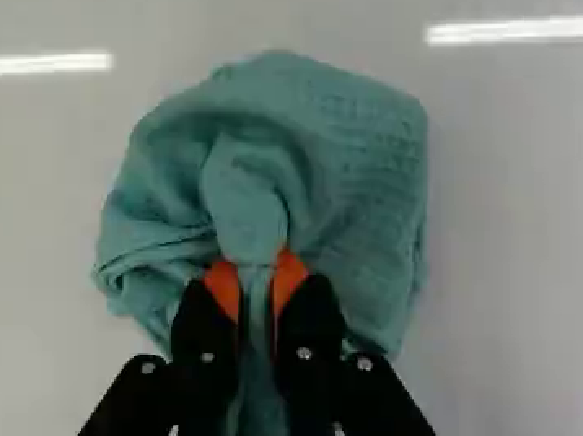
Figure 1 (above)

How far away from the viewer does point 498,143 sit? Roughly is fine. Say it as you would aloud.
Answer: Two hundred ten millimetres
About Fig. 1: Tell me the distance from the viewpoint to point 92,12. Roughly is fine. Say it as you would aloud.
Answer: Two hundred eleven millimetres
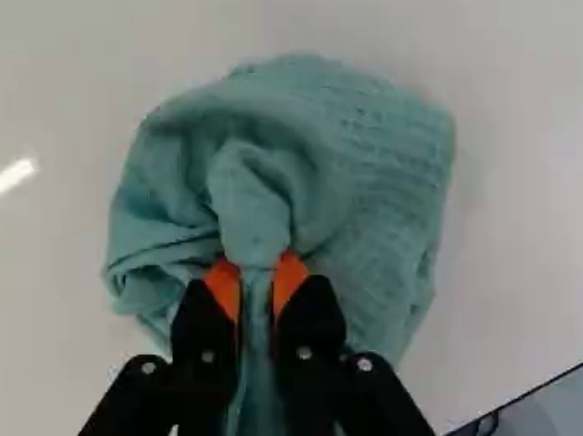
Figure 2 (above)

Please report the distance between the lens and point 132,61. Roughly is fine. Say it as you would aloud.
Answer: Two hundred three millimetres
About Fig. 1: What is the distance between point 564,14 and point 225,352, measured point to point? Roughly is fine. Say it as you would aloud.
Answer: Two hundred thirty-eight millimetres
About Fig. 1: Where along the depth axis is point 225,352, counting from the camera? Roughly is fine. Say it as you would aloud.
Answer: One hundred fourteen millimetres
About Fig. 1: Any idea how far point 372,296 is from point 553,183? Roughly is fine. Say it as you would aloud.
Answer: One hundred twenty millimetres
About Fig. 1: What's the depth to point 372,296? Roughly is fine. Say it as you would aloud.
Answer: One hundred sixty-six millimetres
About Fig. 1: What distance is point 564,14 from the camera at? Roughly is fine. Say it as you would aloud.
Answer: Two hundred ten millimetres
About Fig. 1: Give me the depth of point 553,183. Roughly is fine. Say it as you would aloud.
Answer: Two hundred ten millimetres
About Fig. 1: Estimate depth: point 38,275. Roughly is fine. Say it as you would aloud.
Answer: Two hundred eleven millimetres
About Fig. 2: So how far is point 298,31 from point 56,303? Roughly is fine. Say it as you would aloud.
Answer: Two hundred six millimetres
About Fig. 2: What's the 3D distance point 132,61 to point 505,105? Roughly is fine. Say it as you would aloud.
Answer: One hundred ninety-six millimetres
